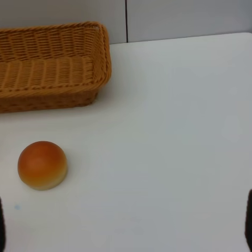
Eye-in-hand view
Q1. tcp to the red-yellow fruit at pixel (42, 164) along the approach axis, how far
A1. 0.258 metres.

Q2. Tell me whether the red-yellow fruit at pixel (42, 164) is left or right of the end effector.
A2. Left.

